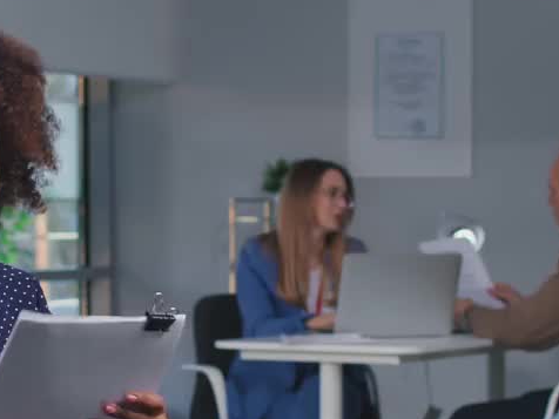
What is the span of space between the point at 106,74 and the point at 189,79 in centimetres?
65

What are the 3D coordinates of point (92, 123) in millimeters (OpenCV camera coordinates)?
(-1096, -502, 8304)

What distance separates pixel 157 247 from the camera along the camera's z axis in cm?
819

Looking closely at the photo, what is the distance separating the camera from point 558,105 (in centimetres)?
715

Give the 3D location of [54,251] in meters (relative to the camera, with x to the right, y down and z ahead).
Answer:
(-1.27, 0.24, 7.98)

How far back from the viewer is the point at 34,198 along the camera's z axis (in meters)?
2.47

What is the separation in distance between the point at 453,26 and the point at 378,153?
753mm

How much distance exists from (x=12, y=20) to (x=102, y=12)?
2.39 ft

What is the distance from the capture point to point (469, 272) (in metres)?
5.99

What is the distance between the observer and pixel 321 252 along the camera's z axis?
627 centimetres

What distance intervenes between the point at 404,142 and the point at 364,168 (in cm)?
26

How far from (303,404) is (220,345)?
0.46 metres

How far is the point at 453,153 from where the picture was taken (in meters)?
7.42

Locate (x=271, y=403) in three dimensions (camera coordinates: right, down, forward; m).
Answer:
(-0.03, 0.79, 5.76)

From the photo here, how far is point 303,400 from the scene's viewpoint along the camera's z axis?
567cm

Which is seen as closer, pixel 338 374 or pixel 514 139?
pixel 338 374

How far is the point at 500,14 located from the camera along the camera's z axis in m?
7.35

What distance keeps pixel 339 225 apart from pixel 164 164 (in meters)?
2.14

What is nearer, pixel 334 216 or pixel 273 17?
pixel 334 216

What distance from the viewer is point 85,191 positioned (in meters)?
8.26
